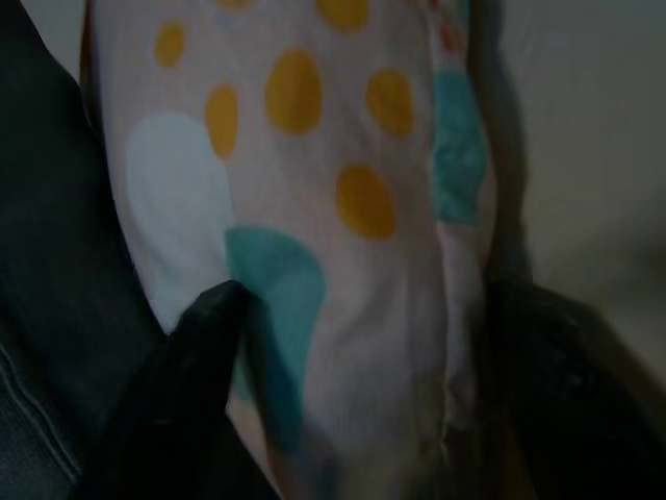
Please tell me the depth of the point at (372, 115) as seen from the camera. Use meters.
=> Estimated at 0.087 meters.
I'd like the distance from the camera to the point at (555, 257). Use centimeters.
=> The point at (555, 257) sits about 9.8 centimeters away.
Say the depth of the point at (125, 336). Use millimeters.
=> About 137 millimeters.
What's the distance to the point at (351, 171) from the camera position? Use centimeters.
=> Approximately 8.5 centimeters.
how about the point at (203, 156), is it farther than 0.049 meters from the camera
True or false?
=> True
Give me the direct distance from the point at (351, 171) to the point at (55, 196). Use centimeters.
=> roughly 12.8 centimeters
